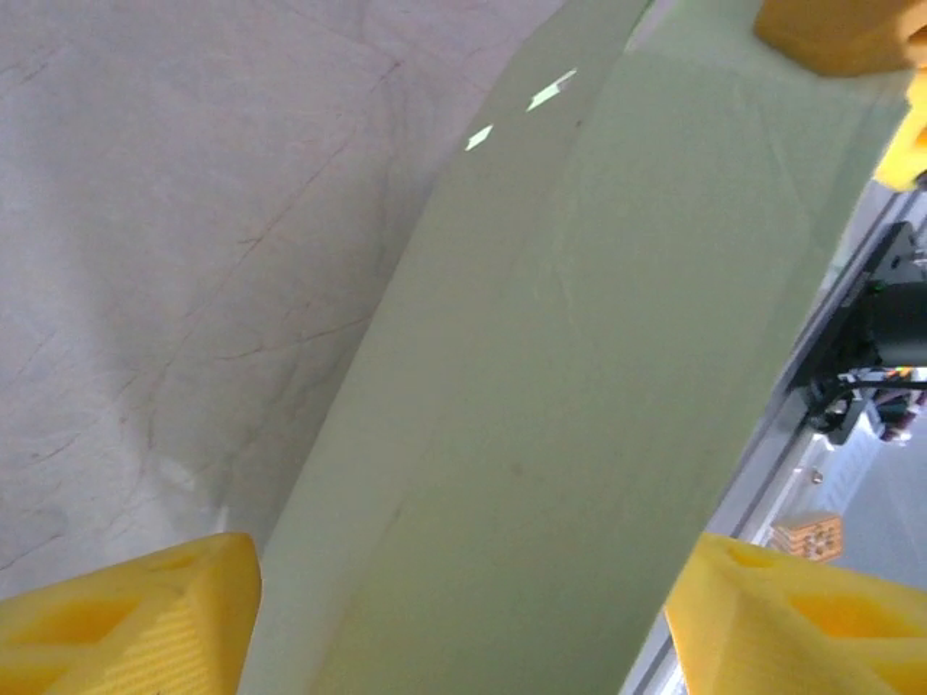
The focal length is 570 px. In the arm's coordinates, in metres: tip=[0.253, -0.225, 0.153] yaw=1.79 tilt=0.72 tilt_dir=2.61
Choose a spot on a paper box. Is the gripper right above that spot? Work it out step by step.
Paper box: at (580, 406)
Where the gripper would land: (460, 564)
Offset right in the picture ~ 0.006 m
Offset up in the picture ~ 0.027 m
Picture right, in the arm's axes = (cos(yaw), sin(yaw)) = (cos(1.79), sin(1.79)) = (-0.217, 0.976)
Picture up, in the arm's axes = (-sin(yaw), cos(yaw)) = (-0.976, -0.217)
Move = offset right * picture right + offset up * picture up = 0.006 * (-0.217, 0.976) + 0.027 * (-0.976, -0.217) = (-0.028, 0.000) m
Target = tip + move = (0.253, -0.225) + (-0.028, 0.000) = (0.225, -0.225) m
Distance to move = sqrt((-0.028)**2 + 0.000**2) = 0.028 m
Lined up (within 0.02 m)? 0.028 >= 0.02, so no
